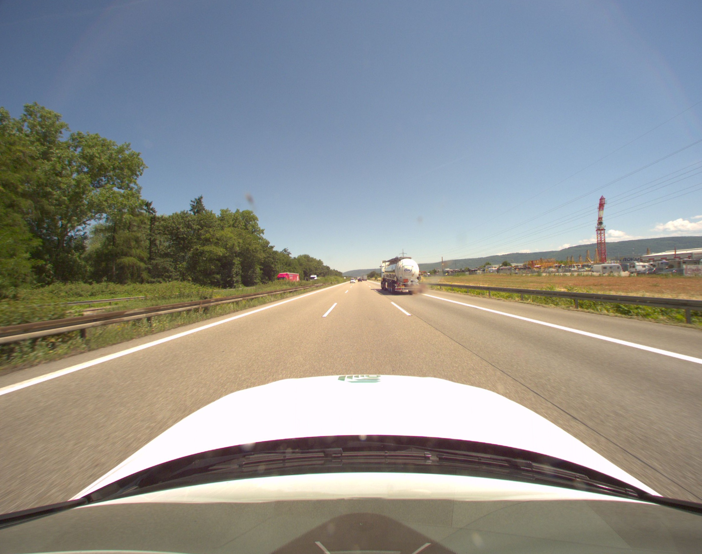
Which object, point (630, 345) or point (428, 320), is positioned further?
point (428, 320)

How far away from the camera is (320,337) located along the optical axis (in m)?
6.83

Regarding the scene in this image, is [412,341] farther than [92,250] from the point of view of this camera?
No

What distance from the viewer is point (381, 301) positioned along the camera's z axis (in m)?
17.4

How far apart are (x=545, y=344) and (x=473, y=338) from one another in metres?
1.45

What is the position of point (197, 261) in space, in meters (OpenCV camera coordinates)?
(-35.41, -3.10, 58.73)

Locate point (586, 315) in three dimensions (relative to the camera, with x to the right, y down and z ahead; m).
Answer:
(8.69, 1.48, 9.89)

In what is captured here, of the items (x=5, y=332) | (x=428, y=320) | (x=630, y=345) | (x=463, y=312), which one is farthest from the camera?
(x=463, y=312)

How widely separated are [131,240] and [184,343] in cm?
5205

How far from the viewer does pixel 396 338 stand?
21.8ft

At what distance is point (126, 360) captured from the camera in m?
5.12

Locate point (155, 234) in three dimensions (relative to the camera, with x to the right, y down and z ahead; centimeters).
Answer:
(-3815, -759, 4985)

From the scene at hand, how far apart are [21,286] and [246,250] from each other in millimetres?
48822

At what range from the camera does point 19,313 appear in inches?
215

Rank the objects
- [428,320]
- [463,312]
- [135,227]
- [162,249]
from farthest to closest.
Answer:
[162,249] → [135,227] → [463,312] → [428,320]

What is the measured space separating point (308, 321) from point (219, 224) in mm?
60723

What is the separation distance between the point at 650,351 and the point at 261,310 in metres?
13.5

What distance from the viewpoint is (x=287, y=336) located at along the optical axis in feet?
23.0

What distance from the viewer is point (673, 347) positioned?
534 centimetres

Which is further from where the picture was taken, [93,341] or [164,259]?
[164,259]

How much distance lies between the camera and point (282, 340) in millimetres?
6598

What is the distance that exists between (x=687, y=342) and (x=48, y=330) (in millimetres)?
13640

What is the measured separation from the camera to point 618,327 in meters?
7.54
